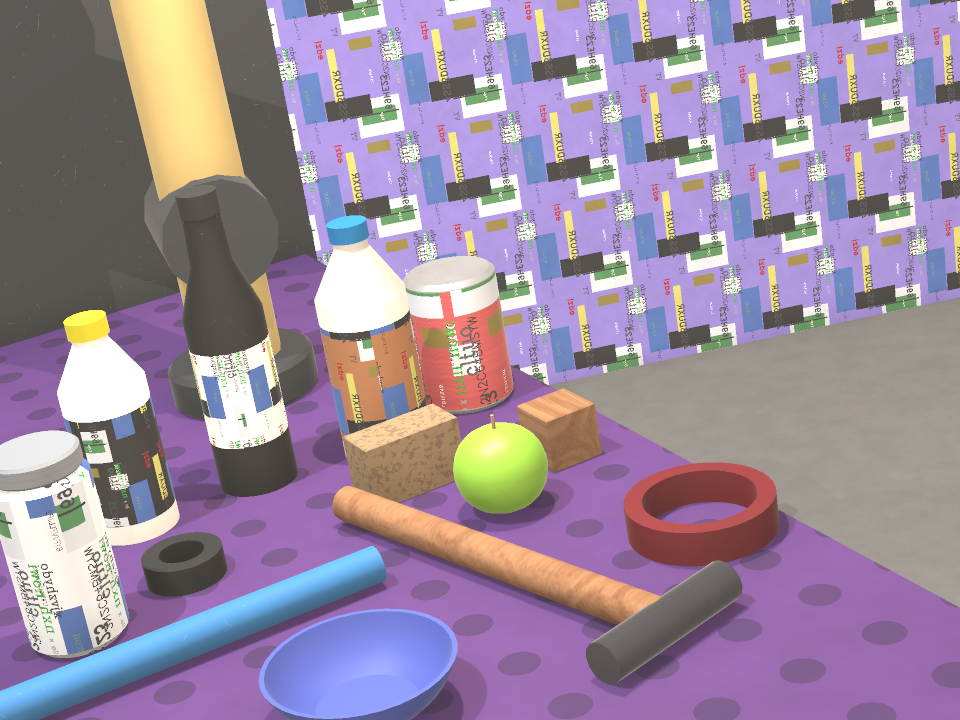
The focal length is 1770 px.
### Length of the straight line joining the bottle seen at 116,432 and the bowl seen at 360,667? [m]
About 0.30 m

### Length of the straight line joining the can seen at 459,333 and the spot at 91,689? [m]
About 0.44 m

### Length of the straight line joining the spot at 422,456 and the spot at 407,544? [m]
About 0.09 m

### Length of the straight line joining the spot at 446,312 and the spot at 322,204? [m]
About 2.32 m

